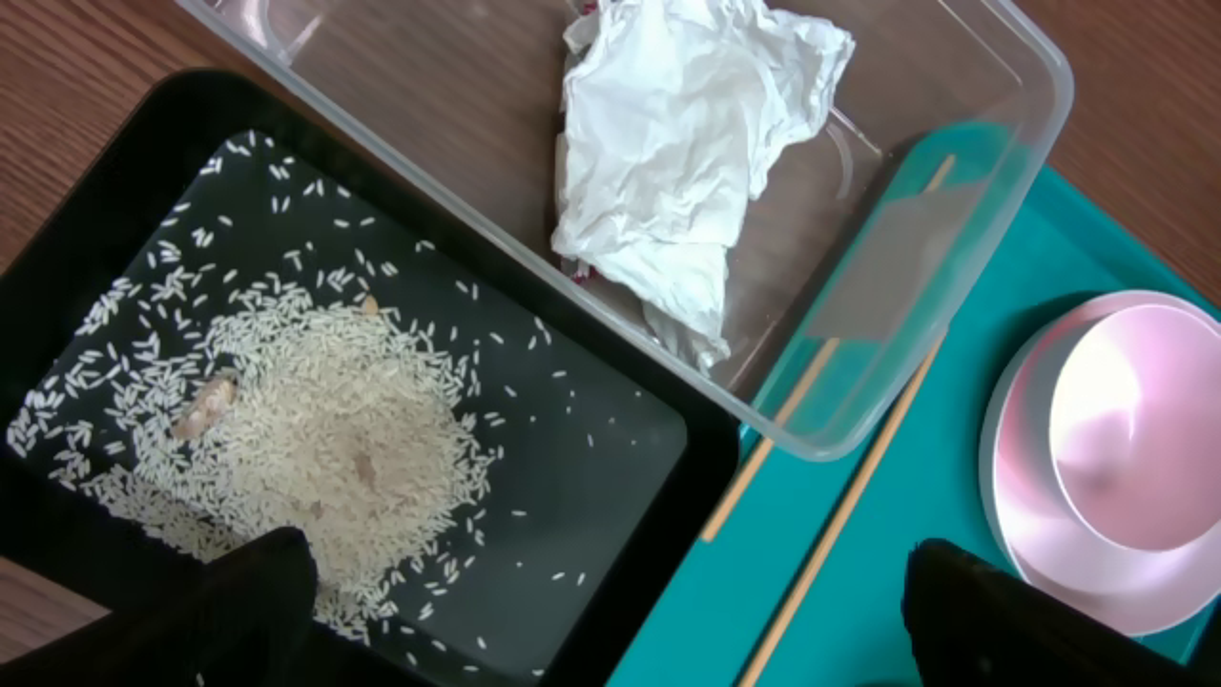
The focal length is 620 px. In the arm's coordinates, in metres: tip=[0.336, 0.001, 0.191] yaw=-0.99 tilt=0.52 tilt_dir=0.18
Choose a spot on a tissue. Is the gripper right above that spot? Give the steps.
Tissue: pixel (701, 83)
Where the gripper would land: (521, 424)
Offset right in the image ≈ 0.069 m
Offset up in the image ≈ 0.145 m
Image right, in the arm's axes = (cos(yaw), sin(yaw)) = (cos(-0.99), sin(-0.99)) = (0.549, -0.836)
Image up, in the arm's axes = (-sin(yaw), cos(yaw)) = (0.836, 0.549)
Move = offset right × image right + offset up × image up = 0.069 × (0.549, -0.836) + 0.145 × (0.836, 0.549) = (0.159, 0.022) m
Goal = tip + move = (0.336, 0.001) + (0.159, 0.022) = (0.495, 0.023) m
Distance to move = √(0.159² + 0.022²) = 0.161 m
Lined up (within 0.02 m)? 0.161 ≥ 0.02, so no
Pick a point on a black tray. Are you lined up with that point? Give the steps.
Black tray: pixel (86, 550)
Where the gripper would land: (521, 424)
Offset right in the image ≈ -0.169 m
Offset up in the image ≈ -0.047 m
Image right, in the arm's axes = (cos(yaw), sin(yaw)) = (cos(-0.99), sin(-0.99)) = (0.549, -0.836)
Image up, in the arm's axes = (-sin(yaw), cos(yaw)) = (0.836, 0.549)
Move = offset right × image right + offset up × image up = -0.169 × (0.549, -0.836) + (-0.047) × (0.836, 0.549) = (-0.132, 0.115) m
Goal = tip + move = (0.336, 0.001) + (-0.132, 0.115) = (0.204, 0.116) m
Distance to move = √((-0.132)² + 0.115²) = 0.175 m
Lined up (within 0.02 m)? 0.175 ≥ 0.02, so no
